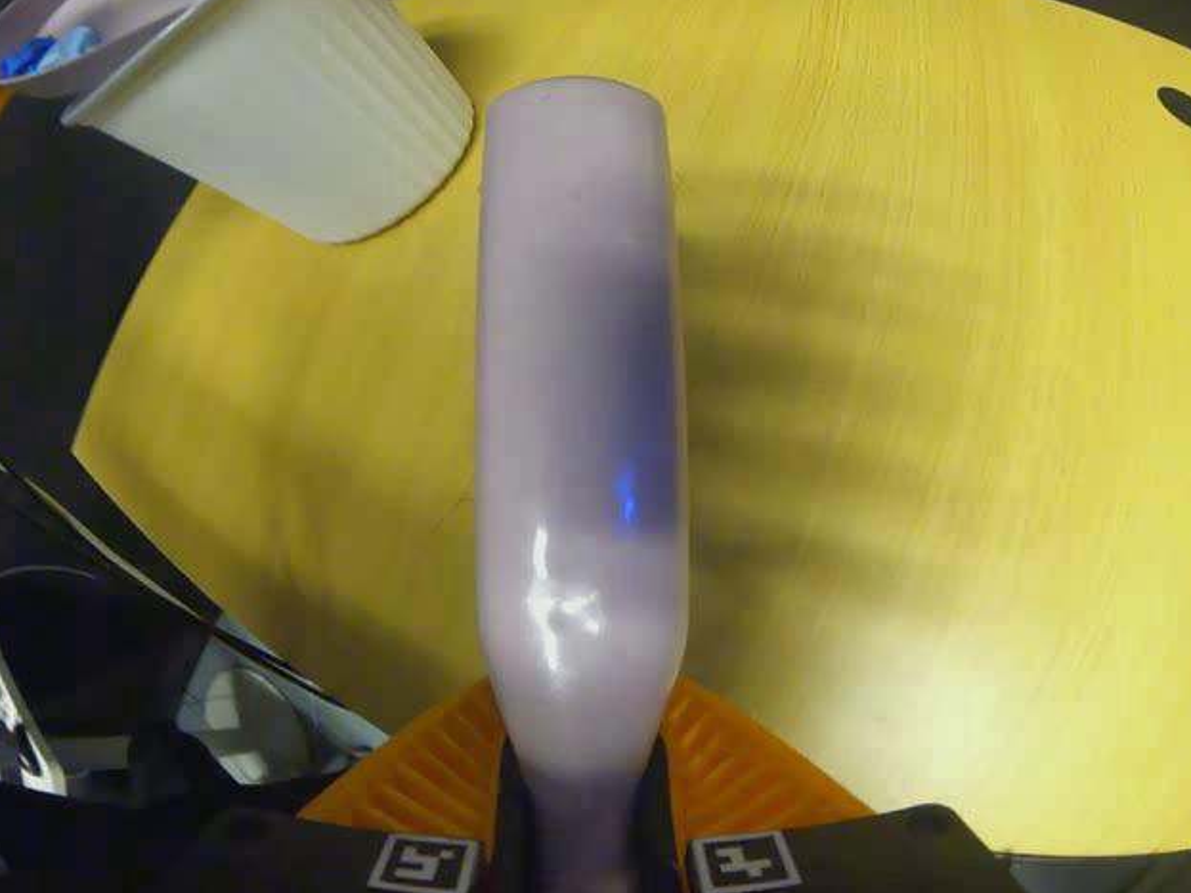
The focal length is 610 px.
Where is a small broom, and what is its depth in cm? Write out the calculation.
Position in the image: (576, 410)
Opposite edges: (478, 596), (685, 596)
Span in the image = 685 - 478 = 207 px
Real span ~ 3.3 cm
Distance = focal length * real span / span in the image = 610 * 3.3 / 207 = 9.7 cm
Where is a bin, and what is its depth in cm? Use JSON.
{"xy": [289, 92], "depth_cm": 21.4}
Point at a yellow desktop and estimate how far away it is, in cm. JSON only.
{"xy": [968, 410], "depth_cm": 22.0}
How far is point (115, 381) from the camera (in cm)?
44.6
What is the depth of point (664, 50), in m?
0.302
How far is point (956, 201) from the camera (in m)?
0.230
